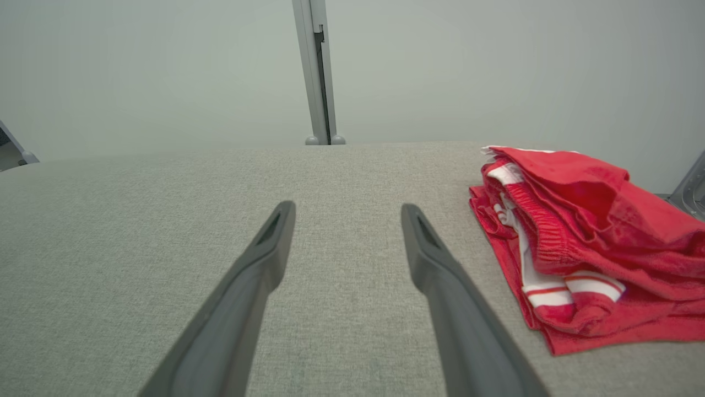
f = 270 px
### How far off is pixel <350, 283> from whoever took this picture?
Estimated at 221 millimetres.

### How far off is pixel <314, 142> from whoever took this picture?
Estimated at 734 millimetres.

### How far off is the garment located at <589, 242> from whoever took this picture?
Estimated at 170 millimetres.

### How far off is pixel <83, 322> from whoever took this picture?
Estimated at 206 millimetres.

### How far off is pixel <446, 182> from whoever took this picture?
Estimated at 329 millimetres.

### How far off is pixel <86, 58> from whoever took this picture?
Estimated at 660 millimetres.

